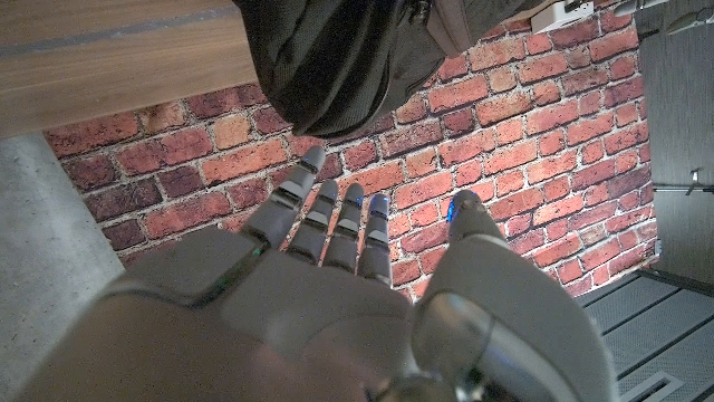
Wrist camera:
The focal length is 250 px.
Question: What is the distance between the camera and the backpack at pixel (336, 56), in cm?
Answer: Around 17.5 centimeters

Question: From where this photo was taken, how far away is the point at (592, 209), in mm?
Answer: Around 829 millimeters

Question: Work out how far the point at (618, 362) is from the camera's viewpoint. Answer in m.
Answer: Around 1.314 meters

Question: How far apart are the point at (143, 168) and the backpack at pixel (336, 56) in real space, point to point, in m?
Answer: Around 0.608 meters

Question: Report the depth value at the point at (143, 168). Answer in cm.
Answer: Around 55.7 centimeters

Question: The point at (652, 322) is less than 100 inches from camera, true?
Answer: Yes

